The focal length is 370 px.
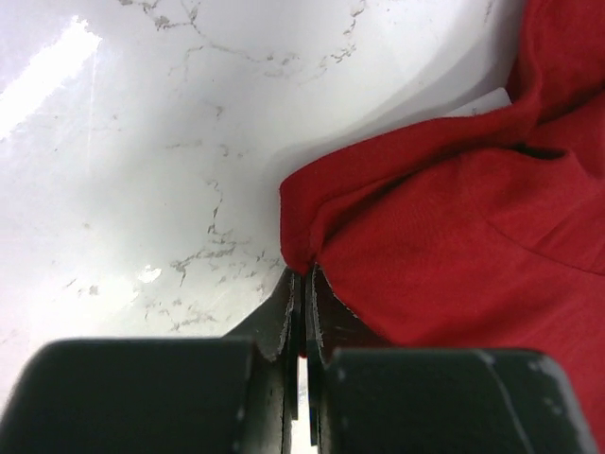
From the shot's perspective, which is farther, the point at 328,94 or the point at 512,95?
the point at 512,95

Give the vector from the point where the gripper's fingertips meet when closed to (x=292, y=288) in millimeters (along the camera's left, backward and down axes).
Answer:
(3, 34, 0)

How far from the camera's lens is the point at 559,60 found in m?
0.152

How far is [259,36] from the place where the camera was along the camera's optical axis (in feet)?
0.372

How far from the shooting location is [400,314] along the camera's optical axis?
7.19 inches

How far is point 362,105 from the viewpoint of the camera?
5.34 inches

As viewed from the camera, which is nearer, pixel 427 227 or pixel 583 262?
pixel 427 227

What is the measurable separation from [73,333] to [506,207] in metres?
0.186

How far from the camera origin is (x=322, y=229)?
14.7cm

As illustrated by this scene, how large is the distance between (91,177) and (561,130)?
185mm

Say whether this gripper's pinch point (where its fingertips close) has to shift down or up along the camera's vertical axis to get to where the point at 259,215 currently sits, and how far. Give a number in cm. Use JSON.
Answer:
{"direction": "up", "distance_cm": 2.4}

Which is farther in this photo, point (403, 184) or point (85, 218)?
point (403, 184)

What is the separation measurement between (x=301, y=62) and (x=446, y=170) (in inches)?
2.93

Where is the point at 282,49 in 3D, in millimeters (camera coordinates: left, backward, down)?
(8, -117, -57)

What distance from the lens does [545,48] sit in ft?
0.486

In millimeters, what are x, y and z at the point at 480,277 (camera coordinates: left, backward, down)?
(-88, -187, 25)

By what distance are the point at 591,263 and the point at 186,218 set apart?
0.227 meters

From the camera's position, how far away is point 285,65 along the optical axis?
12.0 centimetres

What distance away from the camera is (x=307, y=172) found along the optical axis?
0.137m

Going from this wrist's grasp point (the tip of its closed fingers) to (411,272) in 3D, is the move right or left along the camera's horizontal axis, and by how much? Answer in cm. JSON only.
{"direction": "right", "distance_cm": 4.9}

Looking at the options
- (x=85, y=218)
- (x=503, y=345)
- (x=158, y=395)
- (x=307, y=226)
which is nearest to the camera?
(x=158, y=395)

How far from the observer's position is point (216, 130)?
0.122m

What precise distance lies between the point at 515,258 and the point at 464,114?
0.085 meters

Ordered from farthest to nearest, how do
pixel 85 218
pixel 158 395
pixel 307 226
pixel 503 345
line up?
pixel 503 345
pixel 307 226
pixel 85 218
pixel 158 395

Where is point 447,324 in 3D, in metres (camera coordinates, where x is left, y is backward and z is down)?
(-0.075, -0.197, 0.051)

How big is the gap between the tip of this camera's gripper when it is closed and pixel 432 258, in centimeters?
6.2

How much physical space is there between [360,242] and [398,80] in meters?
0.064
